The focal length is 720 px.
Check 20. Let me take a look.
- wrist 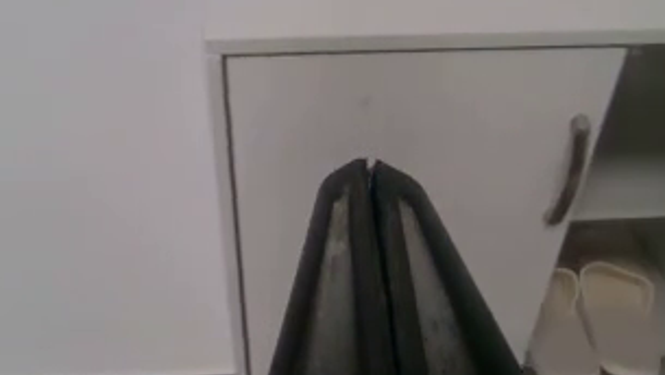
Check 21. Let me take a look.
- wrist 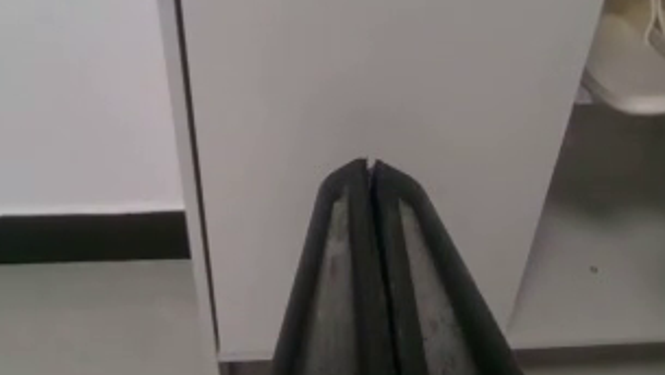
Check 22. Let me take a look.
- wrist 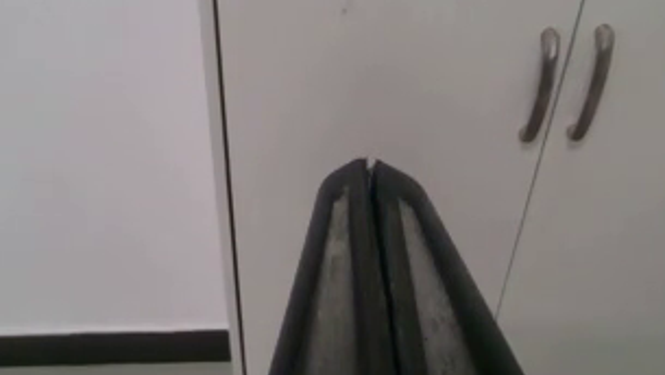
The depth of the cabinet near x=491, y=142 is 58.4 cm.
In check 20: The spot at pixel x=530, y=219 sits 54.9 cm from the camera.
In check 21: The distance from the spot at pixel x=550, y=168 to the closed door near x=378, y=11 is 18.6 cm.
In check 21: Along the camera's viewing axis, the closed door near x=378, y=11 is 43.0 cm out.
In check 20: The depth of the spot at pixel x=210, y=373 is 110.1 cm.
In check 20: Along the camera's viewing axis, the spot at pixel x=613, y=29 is 45.1 cm out.
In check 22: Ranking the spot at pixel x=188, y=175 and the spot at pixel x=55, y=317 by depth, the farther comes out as the spot at pixel x=55, y=317.
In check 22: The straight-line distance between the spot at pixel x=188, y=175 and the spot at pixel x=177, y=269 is 17.8 cm.
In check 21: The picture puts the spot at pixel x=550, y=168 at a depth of 52.6 cm.
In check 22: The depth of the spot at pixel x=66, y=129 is 87.8 cm.
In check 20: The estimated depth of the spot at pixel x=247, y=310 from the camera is 56.7 cm.
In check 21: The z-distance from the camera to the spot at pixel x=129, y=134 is 80.5 cm.
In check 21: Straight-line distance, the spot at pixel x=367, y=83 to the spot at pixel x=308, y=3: 6.7 cm.
